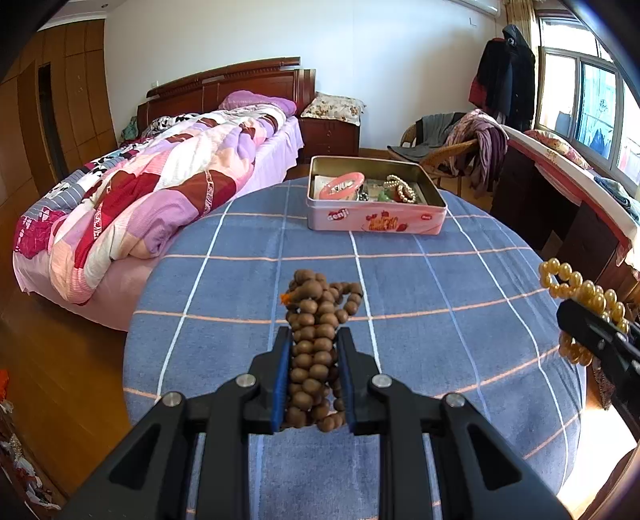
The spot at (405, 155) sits 119.0 centimeters from the camera.
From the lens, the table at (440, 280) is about 26.1 centimeters away.
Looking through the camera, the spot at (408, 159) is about 115.3 centimeters away.
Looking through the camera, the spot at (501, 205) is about 126.0 centimeters away.
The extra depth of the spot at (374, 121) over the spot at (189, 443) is 198.1 centimeters.
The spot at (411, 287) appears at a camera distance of 25.4 centimeters.
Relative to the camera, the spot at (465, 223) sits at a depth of 34.0 centimeters.
